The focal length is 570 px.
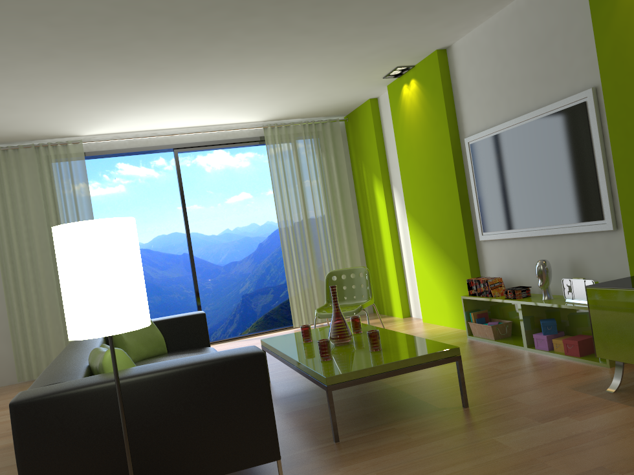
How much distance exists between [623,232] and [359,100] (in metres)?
3.82

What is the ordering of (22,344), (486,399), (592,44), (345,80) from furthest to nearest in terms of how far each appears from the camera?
1. (22,344)
2. (345,80)
3. (592,44)
4. (486,399)

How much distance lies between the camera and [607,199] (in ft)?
12.2

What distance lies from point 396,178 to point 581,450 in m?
4.50

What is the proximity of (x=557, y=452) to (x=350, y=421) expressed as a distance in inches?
47.1

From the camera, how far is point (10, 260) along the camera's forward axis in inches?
247

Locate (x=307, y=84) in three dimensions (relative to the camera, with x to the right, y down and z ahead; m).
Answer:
(-0.09, -1.54, 5.79)

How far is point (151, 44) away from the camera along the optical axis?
13.6ft

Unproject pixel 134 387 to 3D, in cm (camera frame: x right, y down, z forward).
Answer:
(-74, 60, 231)

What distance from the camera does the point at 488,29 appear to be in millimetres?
4685

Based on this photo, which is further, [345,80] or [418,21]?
[345,80]

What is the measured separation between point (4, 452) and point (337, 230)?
4.56m

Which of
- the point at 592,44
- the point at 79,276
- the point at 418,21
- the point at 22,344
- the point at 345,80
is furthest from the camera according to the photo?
the point at 22,344

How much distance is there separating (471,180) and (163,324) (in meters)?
2.93

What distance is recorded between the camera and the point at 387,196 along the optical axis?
6.80m

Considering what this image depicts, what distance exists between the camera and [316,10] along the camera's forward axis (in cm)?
397

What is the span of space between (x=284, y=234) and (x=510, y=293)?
11.0 feet

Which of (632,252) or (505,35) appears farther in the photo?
(505,35)

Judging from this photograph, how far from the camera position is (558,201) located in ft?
13.6

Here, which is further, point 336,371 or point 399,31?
point 399,31

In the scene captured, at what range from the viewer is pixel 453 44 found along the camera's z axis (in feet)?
17.0

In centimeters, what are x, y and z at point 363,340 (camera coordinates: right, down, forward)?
(32, 70, 386)

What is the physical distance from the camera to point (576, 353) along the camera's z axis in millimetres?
3864
